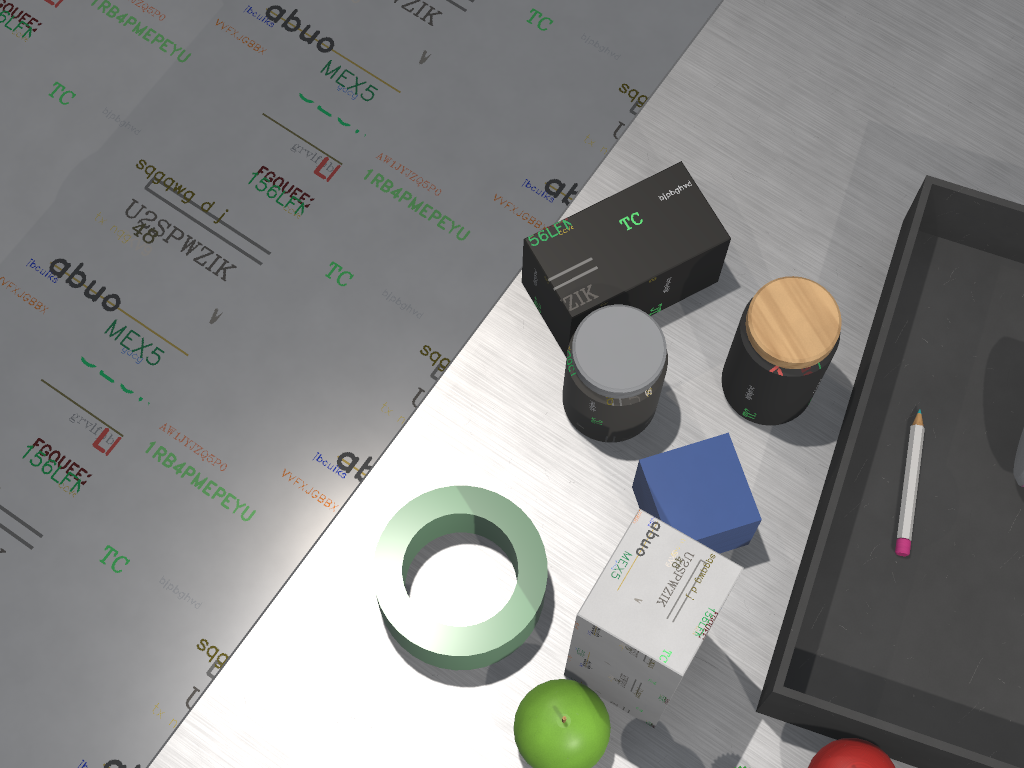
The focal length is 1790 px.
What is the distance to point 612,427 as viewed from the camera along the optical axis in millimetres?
1216

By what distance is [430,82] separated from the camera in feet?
6.84

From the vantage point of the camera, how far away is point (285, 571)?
188.6 cm

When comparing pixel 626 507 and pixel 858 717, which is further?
pixel 626 507

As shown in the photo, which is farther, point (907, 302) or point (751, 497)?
point (907, 302)

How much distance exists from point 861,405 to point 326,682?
0.40m

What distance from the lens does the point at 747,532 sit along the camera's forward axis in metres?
1.19

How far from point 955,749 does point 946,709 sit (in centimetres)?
8.2

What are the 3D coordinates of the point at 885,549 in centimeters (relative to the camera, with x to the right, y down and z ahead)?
(25.5, 11.3, 122.6)

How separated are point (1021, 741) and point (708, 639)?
0.705 feet

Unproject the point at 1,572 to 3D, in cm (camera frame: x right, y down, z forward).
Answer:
(-53.5, 19.8, 188.1)

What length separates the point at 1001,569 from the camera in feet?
4.01

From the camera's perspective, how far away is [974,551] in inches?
48.29

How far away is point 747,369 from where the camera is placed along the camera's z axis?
1184 mm

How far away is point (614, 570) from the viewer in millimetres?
1032

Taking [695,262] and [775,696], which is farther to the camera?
[695,262]

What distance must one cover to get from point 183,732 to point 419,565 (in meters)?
0.19
